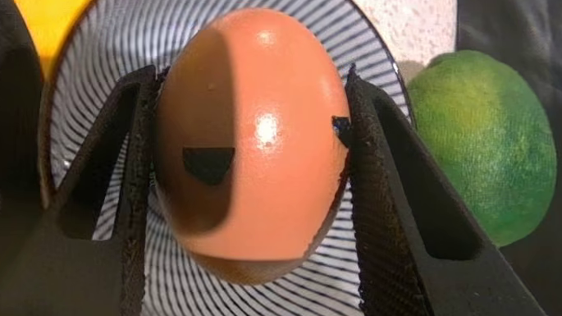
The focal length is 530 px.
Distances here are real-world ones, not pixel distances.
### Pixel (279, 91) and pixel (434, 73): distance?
0.143m.

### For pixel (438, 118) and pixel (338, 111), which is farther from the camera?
Pixel (438, 118).

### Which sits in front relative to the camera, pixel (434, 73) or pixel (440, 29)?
Pixel (434, 73).

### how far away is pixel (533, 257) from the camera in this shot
0.306m.

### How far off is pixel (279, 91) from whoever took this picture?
0.094m.

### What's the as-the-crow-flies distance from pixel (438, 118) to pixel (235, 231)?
0.136m.

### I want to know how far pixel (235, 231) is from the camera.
0.097m.

